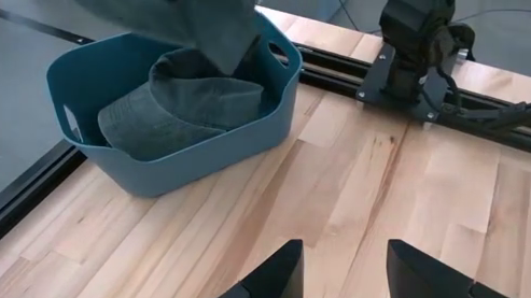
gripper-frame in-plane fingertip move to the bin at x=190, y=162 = left: 159mm and down: 47mm
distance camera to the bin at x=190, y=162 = 411mm
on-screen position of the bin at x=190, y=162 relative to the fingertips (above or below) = above
